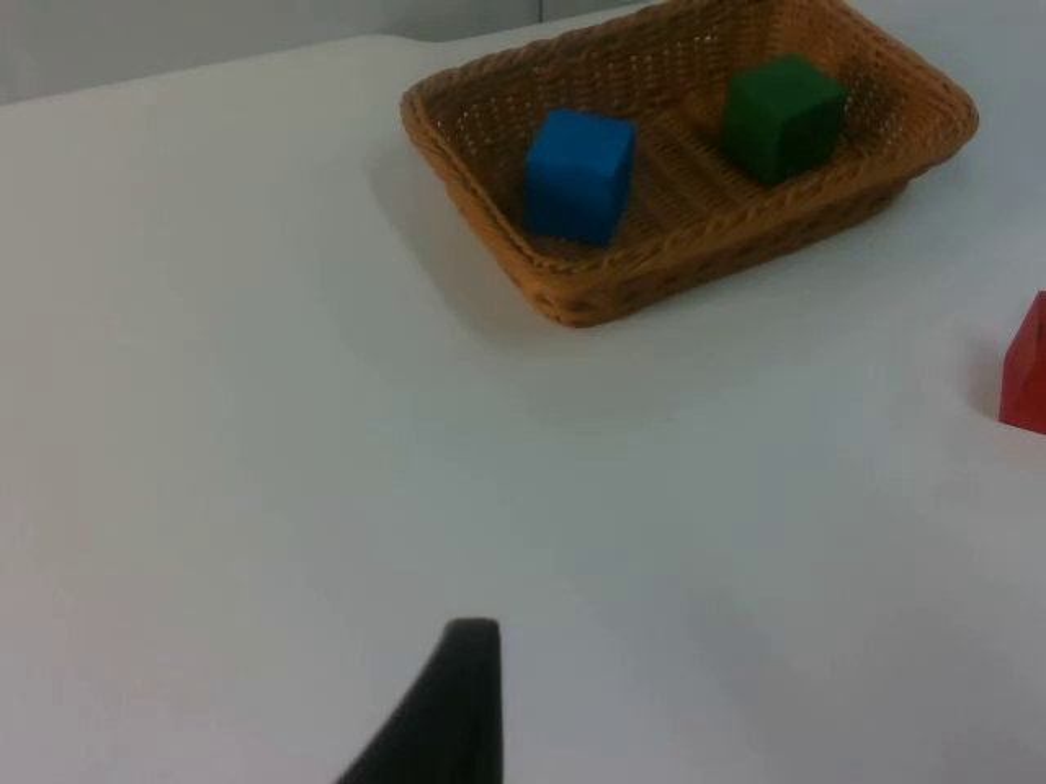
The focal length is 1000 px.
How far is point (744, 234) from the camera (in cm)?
51.2
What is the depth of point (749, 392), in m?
0.519
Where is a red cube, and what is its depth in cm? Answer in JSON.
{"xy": [1022, 407], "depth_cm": 49.7}
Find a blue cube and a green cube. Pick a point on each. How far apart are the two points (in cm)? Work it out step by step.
Blue cube: at (579, 162), depth ≈ 54.0 cm
Green cube: at (782, 121), depth ≈ 56.8 cm
Offset across the image ≈ 11.9 cm
Depth offset = 56.8 − 54.0 = 2.8 cm
Distance = √(offset across the image² + depth offset²) = √(11.9² + 2.8²) = 12.2 cm
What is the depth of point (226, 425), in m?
0.501
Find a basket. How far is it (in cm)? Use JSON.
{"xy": [656, 66], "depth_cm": 64.3}
